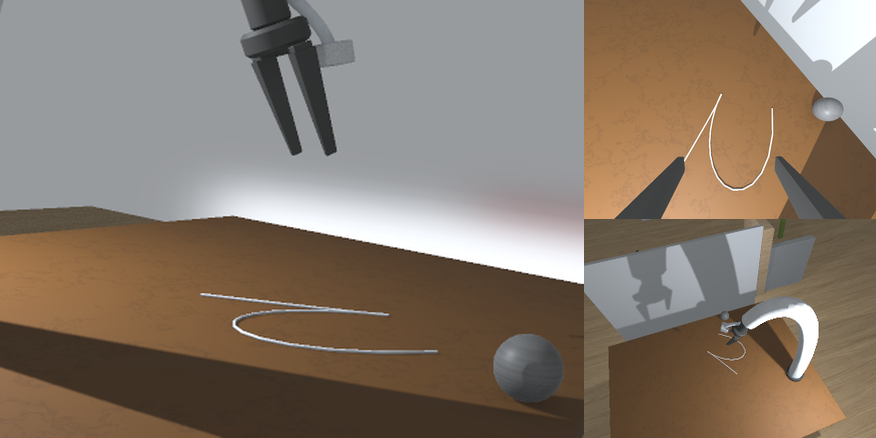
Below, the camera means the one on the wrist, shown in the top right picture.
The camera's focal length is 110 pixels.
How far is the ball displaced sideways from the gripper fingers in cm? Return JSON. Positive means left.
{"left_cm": -21.5}
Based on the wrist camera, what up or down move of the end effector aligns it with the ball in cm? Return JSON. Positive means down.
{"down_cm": -0.8}
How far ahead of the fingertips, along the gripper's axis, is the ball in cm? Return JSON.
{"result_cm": 17.1}
